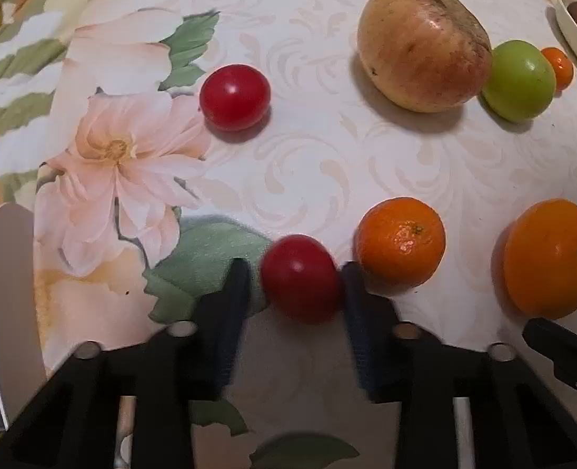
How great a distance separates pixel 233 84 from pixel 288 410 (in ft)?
0.451

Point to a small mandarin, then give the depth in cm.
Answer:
(400, 241), 11.0 cm

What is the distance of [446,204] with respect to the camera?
14.7 centimetres

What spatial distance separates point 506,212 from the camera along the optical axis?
14.8 cm

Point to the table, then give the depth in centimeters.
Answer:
(350, 159), 14.8 centimeters

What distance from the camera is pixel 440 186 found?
0.489 ft

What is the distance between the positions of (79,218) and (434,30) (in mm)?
177

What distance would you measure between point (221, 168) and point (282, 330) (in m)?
0.075

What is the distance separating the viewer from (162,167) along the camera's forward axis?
140 millimetres

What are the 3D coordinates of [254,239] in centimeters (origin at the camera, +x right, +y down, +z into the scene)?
(-1.4, 0.2, 13.5)

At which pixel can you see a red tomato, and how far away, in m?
(301, 278), 0.109 m

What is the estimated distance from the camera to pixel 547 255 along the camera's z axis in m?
0.105

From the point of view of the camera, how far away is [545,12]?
226mm

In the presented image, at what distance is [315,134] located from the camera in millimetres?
150

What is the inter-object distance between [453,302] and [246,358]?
0.309 feet

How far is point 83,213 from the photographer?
0.424ft

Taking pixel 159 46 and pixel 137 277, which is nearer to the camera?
pixel 137 277

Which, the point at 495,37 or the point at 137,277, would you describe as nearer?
the point at 137,277

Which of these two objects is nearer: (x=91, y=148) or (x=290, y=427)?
(x=290, y=427)

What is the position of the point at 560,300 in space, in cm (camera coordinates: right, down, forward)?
(11.7, 3.4, 10.3)
